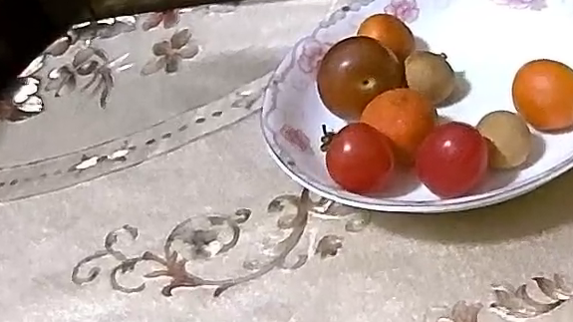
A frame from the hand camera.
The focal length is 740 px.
If detections are sorted by top-left-origin y in descending order, which comes first, the dark tomato near (452, 158) or the orange fruit near (546, 91)?
=> the dark tomato
If someone said the orange fruit near (546, 91) is to the right of the small orange near (397, 113) in this photo, would they be right?
=> yes
If you scanned the image starting at its left edge, which would you reach last, the orange fruit near (546, 91) or the small orange near (397, 113)?
=> the orange fruit
